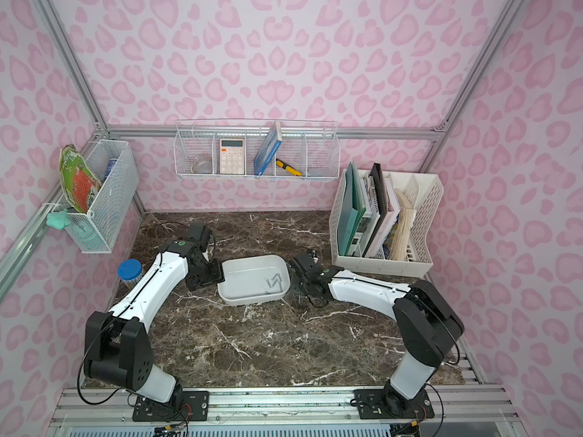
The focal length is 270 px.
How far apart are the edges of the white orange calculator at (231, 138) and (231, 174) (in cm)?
12.7
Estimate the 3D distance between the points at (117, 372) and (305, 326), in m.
0.60
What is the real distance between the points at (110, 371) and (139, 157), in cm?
85.1
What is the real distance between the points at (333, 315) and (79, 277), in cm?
83.6
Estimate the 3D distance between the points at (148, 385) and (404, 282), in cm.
89.1
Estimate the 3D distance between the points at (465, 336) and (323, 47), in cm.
102.9
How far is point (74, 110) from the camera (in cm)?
83.8
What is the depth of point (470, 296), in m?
0.89
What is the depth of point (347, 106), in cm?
93.0
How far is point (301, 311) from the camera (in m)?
0.93
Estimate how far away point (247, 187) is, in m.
1.19
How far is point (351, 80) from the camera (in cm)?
86.6
